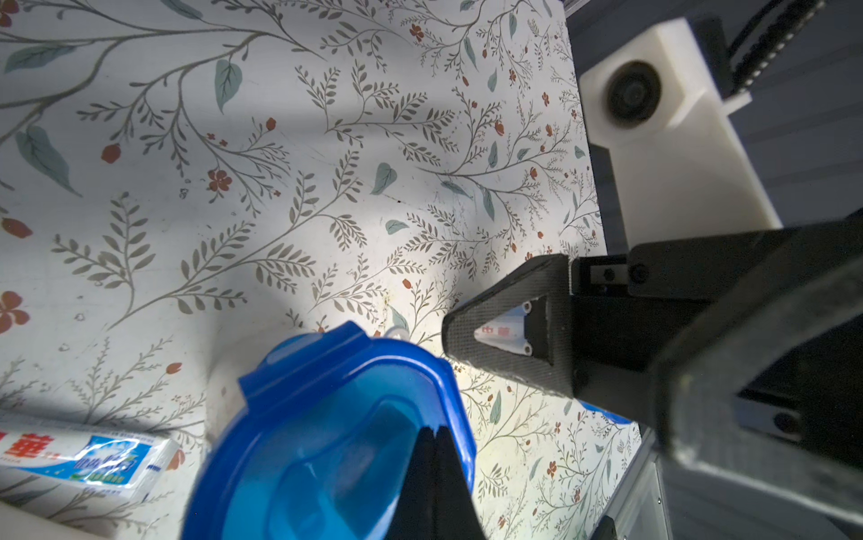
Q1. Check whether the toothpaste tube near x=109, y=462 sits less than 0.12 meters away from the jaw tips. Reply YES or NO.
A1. NO

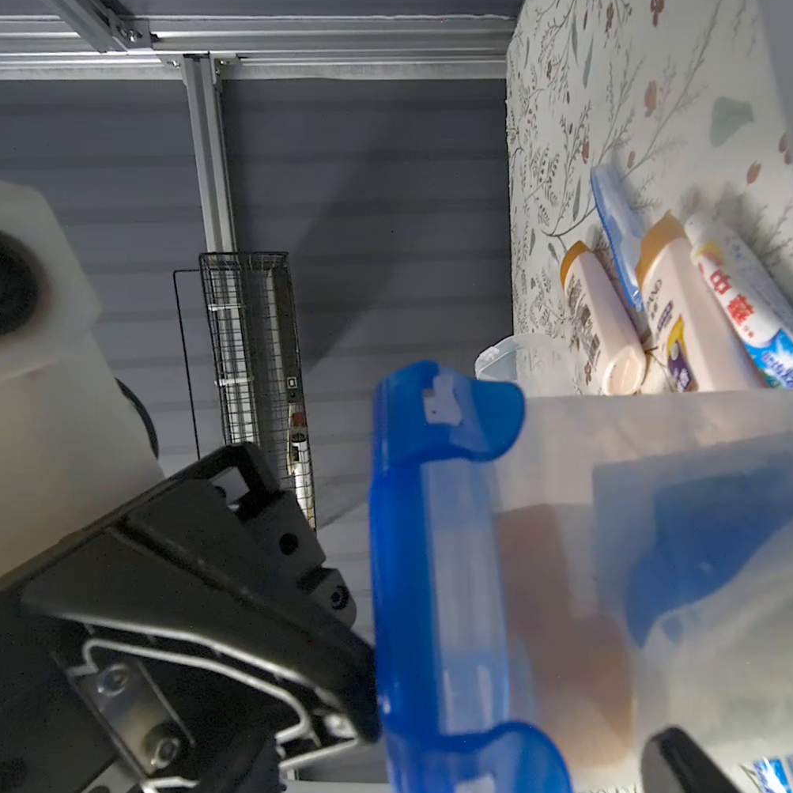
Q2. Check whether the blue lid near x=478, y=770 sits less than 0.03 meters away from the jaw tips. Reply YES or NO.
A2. YES

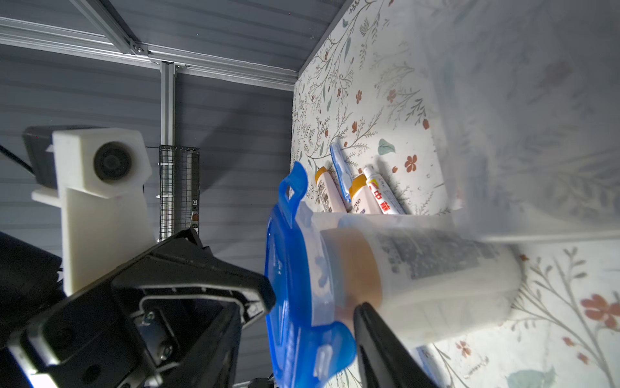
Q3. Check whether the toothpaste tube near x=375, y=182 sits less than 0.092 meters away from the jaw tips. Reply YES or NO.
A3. NO

